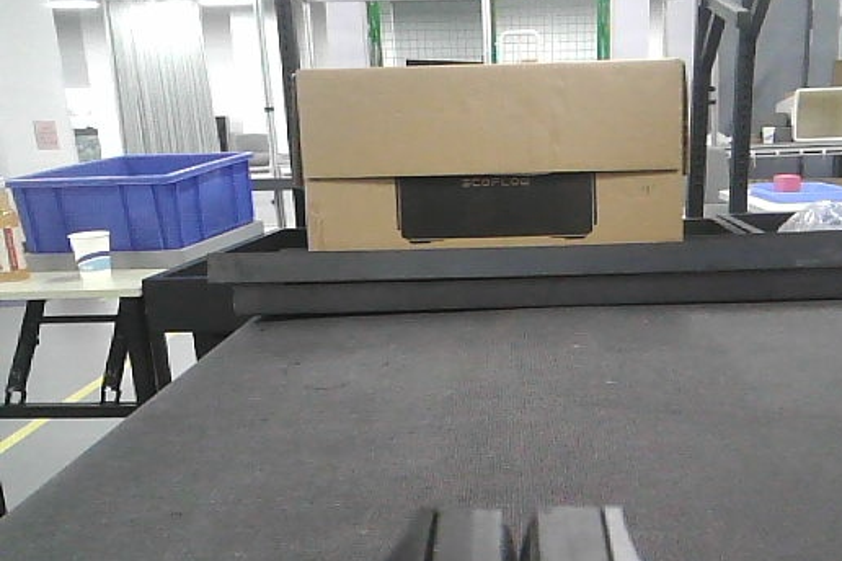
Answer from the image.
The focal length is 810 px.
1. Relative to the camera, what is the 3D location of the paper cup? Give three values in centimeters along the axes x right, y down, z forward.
(-72.1, -15.4, 142.4)
